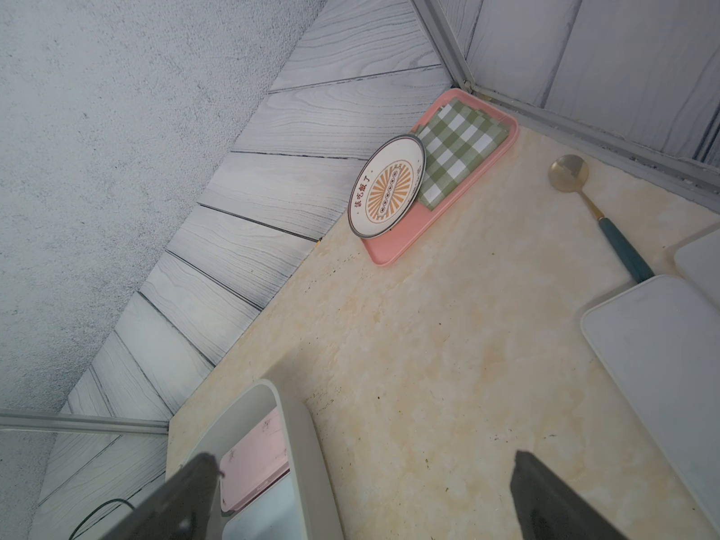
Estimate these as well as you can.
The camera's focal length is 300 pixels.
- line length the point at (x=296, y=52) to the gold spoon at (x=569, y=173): 45 cm
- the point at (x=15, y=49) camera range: 40 cm
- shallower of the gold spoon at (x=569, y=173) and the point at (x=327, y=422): the gold spoon at (x=569, y=173)
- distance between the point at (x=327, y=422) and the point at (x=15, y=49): 63 cm
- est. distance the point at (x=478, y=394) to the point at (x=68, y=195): 69 cm
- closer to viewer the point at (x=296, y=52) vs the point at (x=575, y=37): the point at (x=575, y=37)
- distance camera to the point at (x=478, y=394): 35 cm
